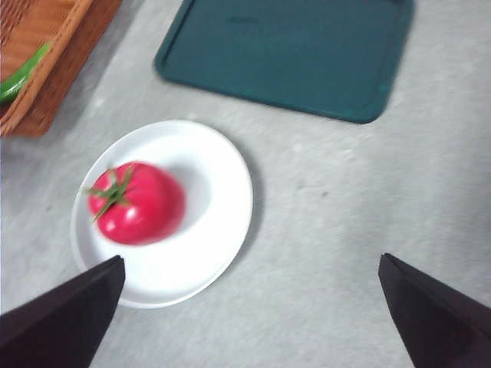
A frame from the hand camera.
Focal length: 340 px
**Question:** Printing this photo line by line beginning at the top, would the green pepper located at (x=11, y=86) start printing earlier than the tomato located at (x=136, y=201)?
A. no
B. yes
**Answer:** B

**Question:** If you cut the photo in half but wanted to keep the green pepper located at (x=11, y=86), which half would you keep, right or left?
A. left
B. right
**Answer:** A

**Question:** Which way, left or right, should a helper shove the tomato located at (x=136, y=201), as seen by the camera, so the gap between it and the gripper shrinks?
A. right
B. left
**Answer:** A

**Question:** If a perception system reported the green pepper located at (x=11, y=86)'s side relative to the gripper in the camera view without error, which side would it report, left or right?
A. left
B. right
**Answer:** A

